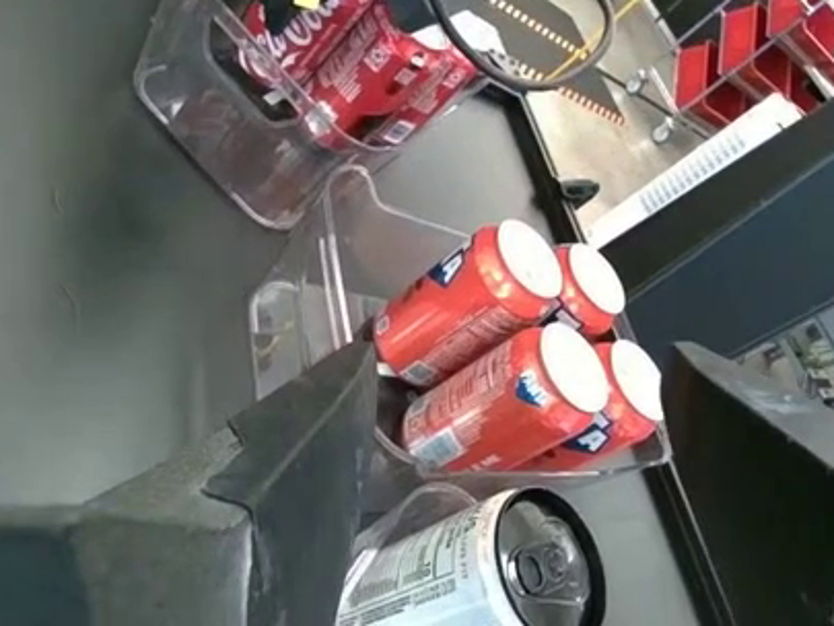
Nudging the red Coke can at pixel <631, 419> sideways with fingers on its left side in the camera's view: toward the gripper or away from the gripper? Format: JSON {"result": "away from the gripper"}
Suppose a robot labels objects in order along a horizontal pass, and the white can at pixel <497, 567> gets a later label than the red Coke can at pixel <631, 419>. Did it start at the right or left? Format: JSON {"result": "right"}
